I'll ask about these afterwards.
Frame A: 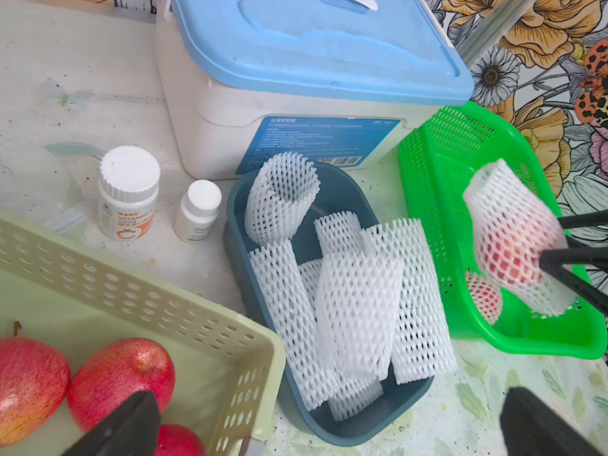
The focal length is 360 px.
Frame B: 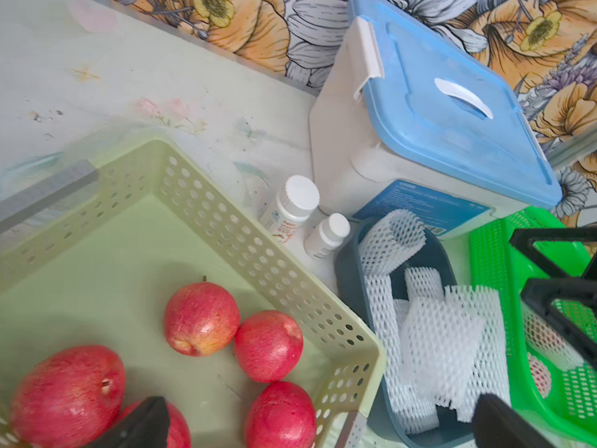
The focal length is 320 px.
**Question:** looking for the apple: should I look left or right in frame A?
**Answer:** left

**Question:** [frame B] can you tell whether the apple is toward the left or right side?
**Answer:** left

